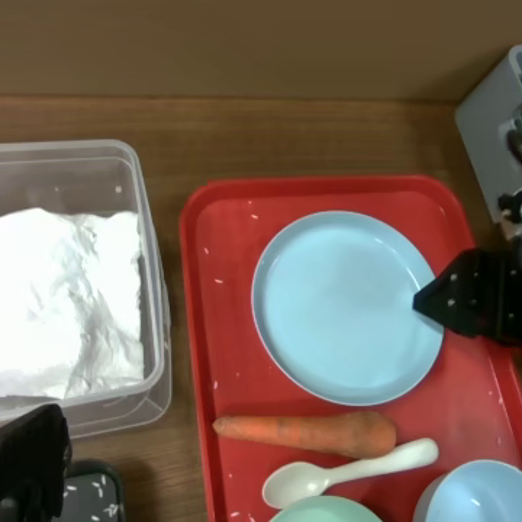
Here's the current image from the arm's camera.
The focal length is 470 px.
Query: If you push the carrot sideways from its left side, as seen from the camera, does it move toward the gripper or away from the gripper?
Result: away from the gripper
Query: If the gripper closed right now aiming at the carrot, on which side of the gripper, from the camera's view, would the carrot be left behind, right or left?
Result: right
